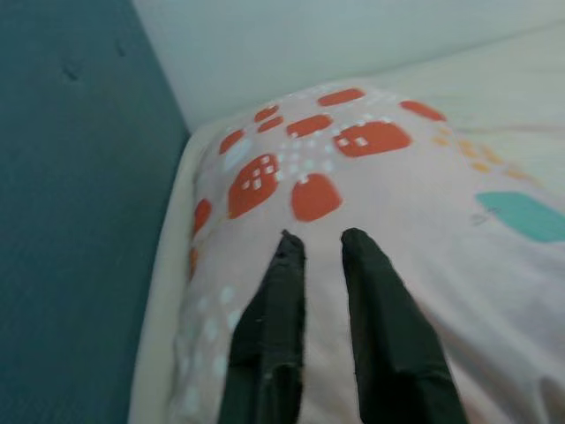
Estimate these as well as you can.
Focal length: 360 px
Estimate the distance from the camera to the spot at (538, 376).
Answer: roughly 18.1 cm
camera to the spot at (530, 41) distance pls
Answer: roughly 86.2 cm
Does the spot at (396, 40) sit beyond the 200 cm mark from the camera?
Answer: nope
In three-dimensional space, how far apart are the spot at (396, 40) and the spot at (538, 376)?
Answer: roughly 88.7 cm
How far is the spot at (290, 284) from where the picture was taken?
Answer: roughly 7.9 cm
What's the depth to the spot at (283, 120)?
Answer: roughly 44.1 cm
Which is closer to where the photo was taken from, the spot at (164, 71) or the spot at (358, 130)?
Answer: the spot at (358, 130)
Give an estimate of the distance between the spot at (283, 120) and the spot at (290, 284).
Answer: roughly 38.4 cm
